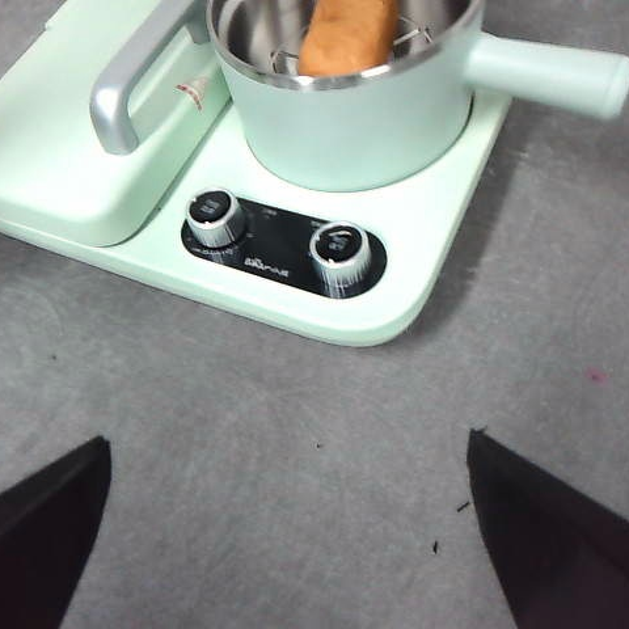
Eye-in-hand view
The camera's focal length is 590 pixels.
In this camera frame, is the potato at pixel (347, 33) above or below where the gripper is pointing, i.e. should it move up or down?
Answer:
Up
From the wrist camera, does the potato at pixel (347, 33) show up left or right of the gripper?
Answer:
Right
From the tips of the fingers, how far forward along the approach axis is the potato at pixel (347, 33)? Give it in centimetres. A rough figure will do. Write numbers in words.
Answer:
Twenty-six centimetres
